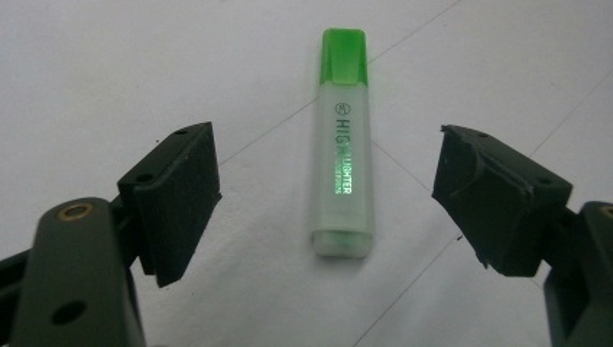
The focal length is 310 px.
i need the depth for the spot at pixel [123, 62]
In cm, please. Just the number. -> 17.8
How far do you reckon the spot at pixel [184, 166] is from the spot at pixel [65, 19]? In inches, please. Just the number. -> 7.4
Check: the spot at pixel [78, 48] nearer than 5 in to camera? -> no
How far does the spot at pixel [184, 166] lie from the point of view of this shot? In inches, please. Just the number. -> 3.3
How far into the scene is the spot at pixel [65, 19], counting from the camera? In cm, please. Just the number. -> 19.5
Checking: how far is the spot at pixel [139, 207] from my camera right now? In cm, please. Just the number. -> 7.2
